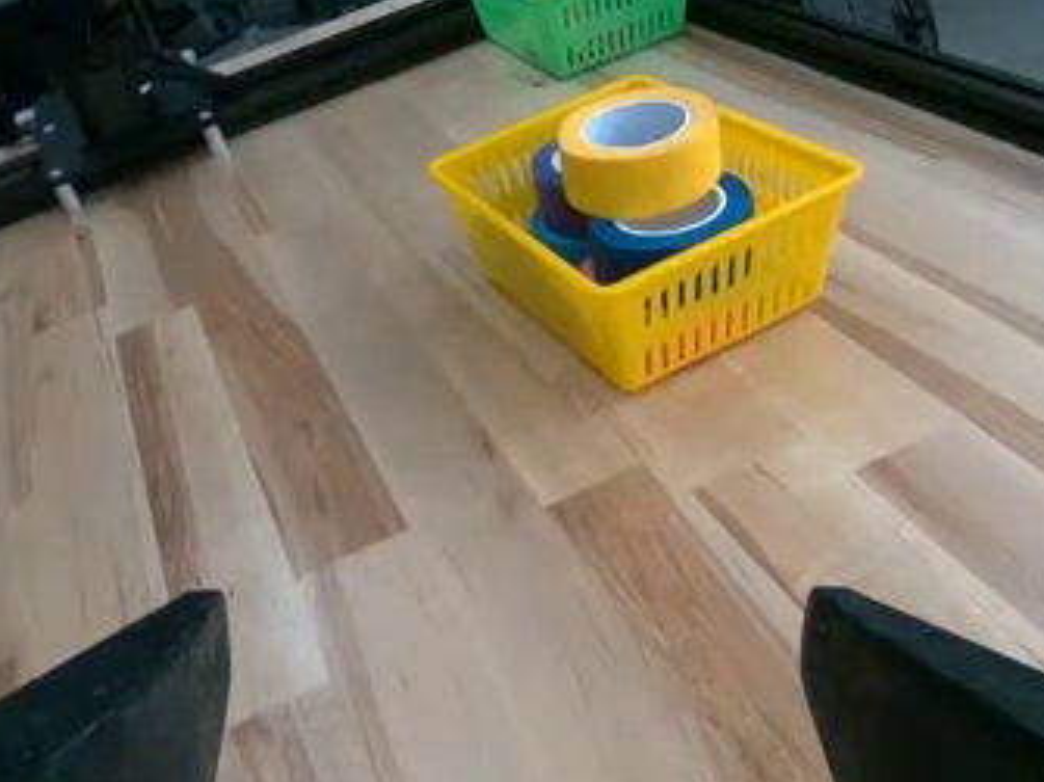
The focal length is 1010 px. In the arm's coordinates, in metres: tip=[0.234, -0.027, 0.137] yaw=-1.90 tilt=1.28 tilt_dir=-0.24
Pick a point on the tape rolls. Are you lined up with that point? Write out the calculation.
Tape rolls: at (640, 160)
Where the gripper would land, going straight down: below the image
Offset right in the image ≈ 0.044 m
Offset up in the image ≈ 0.275 m
Image right, in the arm's axes = (cos(yaw), sin(yaw)) = (cos(-1.90), sin(-1.90)) = (-0.323, -0.946)
Image up, in the arm's axes = (-sin(yaw), cos(yaw)) = (0.946, -0.323)
Move = offset right * image right + offset up * image up = 0.044 * (-0.323, -0.946) + 0.275 * (0.946, -0.323) = (0.246, -0.130) m
Target = tip + move = (0.234, -0.027) + (0.246, -0.130) = (0.480, -0.157) m
Distance to move = sqrt(0.246^2 + (-0.130)^2) = 0.278 m
Lined up (within 0.02 m)? 0.278 >= 0.02, so no
